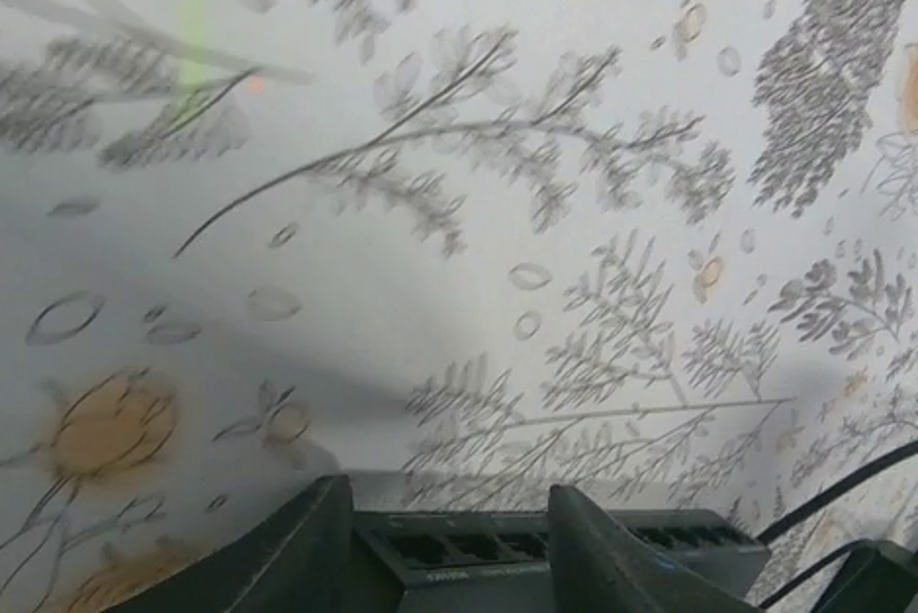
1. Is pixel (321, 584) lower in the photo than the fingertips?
Yes.
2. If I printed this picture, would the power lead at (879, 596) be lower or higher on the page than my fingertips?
In the picture, the power lead at (879, 596) appears lower than the fingertips.
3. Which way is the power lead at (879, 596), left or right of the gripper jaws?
Right, as far as I can tell.
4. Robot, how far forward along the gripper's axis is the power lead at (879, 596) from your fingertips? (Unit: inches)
3.8 in more.
